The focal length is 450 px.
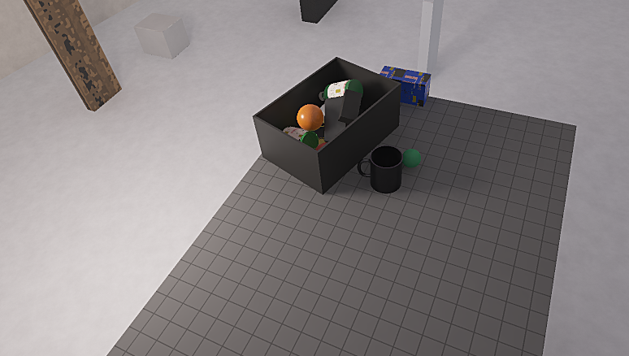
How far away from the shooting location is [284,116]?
1.425m

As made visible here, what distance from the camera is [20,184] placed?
2469 millimetres

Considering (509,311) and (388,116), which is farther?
(388,116)

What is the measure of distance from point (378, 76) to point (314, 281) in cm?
67.1

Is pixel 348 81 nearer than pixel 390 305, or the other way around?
pixel 390 305

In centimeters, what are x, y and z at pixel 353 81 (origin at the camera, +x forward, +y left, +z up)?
(137.7, -11.8, 29.5)

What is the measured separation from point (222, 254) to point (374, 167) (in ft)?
1.560

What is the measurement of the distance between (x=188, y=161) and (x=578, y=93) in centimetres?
222.1

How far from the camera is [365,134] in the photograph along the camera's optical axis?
52.70 inches

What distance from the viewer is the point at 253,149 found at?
248.0cm

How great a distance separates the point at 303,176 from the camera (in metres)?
1.328

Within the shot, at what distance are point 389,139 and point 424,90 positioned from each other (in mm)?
211

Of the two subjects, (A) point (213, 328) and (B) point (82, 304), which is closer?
(A) point (213, 328)

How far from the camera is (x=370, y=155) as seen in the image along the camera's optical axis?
1255 mm

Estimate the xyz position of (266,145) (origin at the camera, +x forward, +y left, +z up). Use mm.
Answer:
(1378, 148, 98)

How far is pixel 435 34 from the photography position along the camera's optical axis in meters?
2.612

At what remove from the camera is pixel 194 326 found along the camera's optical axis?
3.519ft
